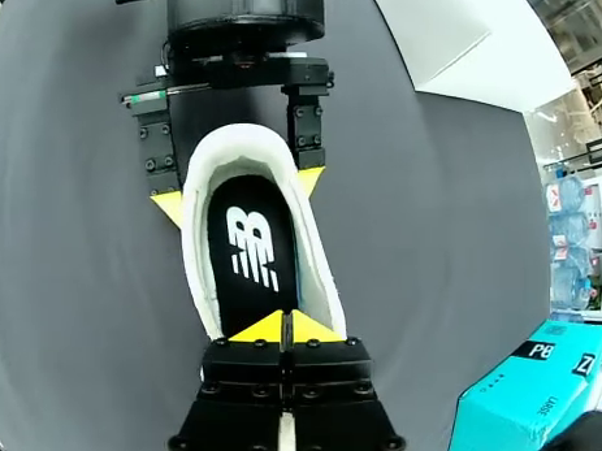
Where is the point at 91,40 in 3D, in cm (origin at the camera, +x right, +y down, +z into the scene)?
(-23.3, -20.4, 18.3)

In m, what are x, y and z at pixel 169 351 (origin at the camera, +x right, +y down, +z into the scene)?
(-0.108, 0.107, 0.192)

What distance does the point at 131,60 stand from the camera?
198 mm

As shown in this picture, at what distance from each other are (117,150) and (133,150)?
1.6cm

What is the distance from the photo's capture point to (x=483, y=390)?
0.847 ft

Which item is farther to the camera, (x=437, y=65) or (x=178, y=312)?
(x=437, y=65)

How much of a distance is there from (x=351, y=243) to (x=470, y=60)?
228 millimetres

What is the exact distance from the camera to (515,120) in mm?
354

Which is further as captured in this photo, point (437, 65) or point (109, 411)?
point (437, 65)

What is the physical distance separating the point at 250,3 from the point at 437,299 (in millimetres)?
301

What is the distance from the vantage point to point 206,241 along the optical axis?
0.554 feet

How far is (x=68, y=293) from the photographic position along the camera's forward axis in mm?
170

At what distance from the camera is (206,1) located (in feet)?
0.211

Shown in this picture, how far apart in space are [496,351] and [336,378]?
15.04 inches

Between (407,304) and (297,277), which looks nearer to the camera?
(297,277)

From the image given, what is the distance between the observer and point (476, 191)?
0.972ft

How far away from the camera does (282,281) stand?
181 mm

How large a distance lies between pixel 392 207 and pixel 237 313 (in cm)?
17.3

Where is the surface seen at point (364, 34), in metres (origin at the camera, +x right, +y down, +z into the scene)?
(0.082, -0.235, 0.272)

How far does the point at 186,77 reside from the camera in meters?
0.130

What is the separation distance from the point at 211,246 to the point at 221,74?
0.108m
